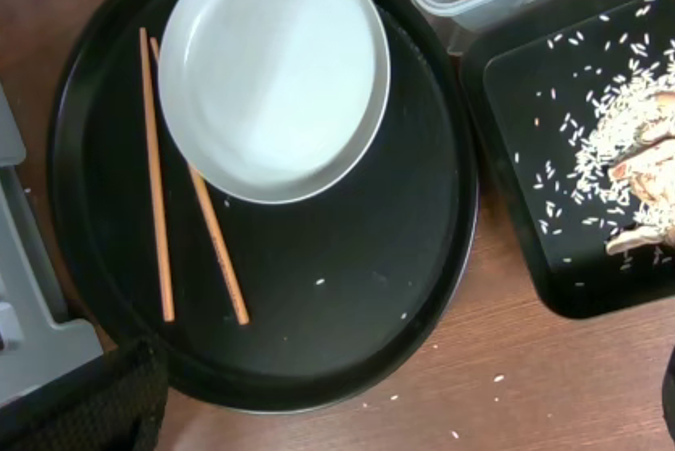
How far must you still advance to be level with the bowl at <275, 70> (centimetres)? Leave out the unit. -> 32.5
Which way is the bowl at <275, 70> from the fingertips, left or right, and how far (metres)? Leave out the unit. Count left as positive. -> 0.107
